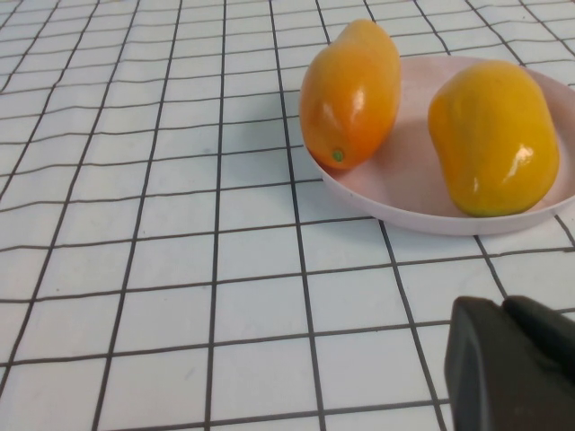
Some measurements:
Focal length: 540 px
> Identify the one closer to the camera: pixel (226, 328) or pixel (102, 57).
pixel (226, 328)
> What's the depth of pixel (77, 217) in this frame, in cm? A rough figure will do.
roughly 34 cm
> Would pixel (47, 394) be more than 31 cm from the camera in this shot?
no
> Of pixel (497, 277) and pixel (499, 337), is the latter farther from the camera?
no
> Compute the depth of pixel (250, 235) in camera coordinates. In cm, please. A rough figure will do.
roughly 32 cm
